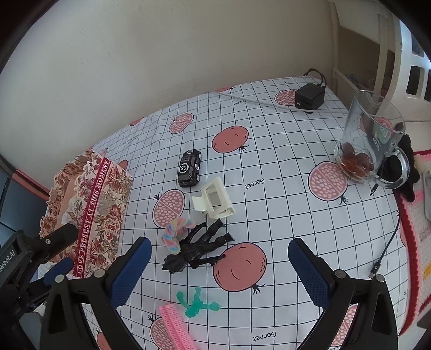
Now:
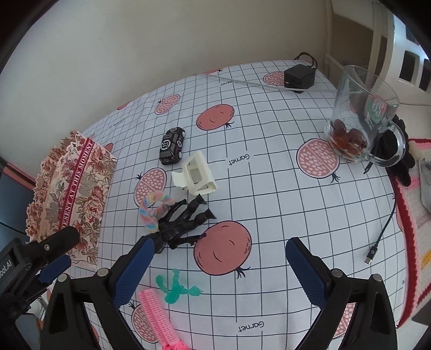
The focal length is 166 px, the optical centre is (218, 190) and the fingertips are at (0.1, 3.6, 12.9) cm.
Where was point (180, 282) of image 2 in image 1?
[200, 298]
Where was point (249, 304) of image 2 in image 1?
[263, 317]
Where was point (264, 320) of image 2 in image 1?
[277, 331]
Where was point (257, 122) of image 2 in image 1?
[271, 146]
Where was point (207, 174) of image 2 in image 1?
[226, 200]
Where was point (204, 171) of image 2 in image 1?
[223, 197]
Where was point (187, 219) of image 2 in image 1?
[207, 242]
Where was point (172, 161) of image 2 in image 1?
[190, 184]
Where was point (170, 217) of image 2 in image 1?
[191, 239]
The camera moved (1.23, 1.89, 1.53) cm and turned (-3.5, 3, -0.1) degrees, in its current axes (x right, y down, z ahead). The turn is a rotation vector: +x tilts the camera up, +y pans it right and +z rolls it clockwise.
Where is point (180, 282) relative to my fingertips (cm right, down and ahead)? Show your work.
In image 1: (200, 298)
Lens distortion: too large to triangulate
Estimated depth ≈ 18.3 cm
Right of the camera ≈ -4.8 cm
Down from the camera ≈ 11.6 cm
From the fingertips = (right, down, depth) − fingertips = (-4.8, 11.6, 18.3) − (0.1, 3.6, 12.9) = (-4.9, 8.0, 5.4) cm
Between the fingers? no
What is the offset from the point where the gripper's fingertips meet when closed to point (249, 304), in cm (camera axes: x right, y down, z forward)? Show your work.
In image 1: (263, 317)
Lens distortion: too large to triangulate
Estimated depth ≈ 15.3 cm
Right of the camera ≈ 3.5 cm
Down from the camera ≈ 13.0 cm
From the fingertips = (right, down, depth) − fingertips = (3.5, 13.0, 15.3) − (0.1, 3.6, 12.9) = (3.4, 9.4, 2.4) cm
Between the fingers? no
